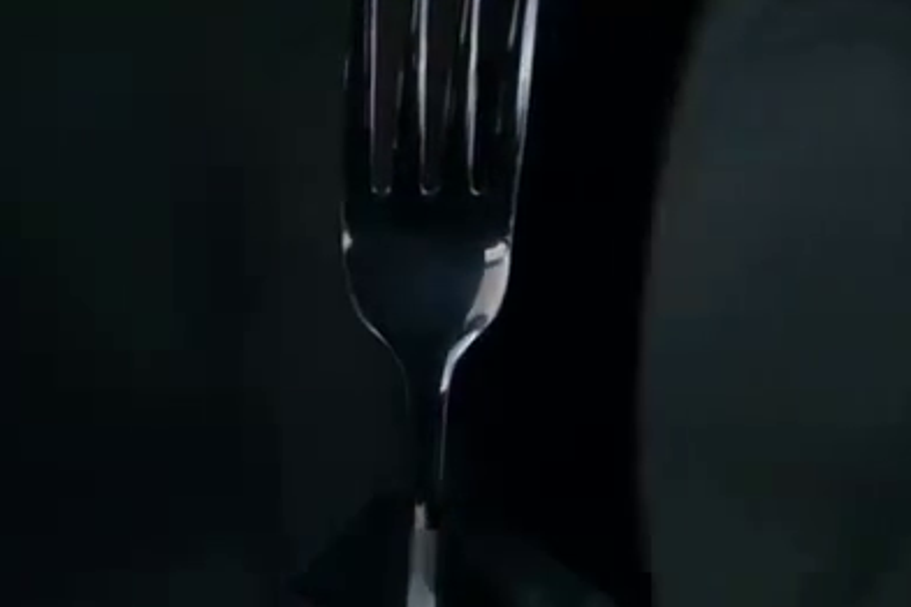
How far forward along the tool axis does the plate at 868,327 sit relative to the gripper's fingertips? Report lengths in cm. about 13.5 centimeters
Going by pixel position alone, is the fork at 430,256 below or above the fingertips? above
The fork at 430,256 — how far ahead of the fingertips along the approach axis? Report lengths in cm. about 1.7 centimeters
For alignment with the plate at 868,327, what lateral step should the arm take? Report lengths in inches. right 6.0 inches
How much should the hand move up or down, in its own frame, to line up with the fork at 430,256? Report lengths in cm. up 3.8 centimeters
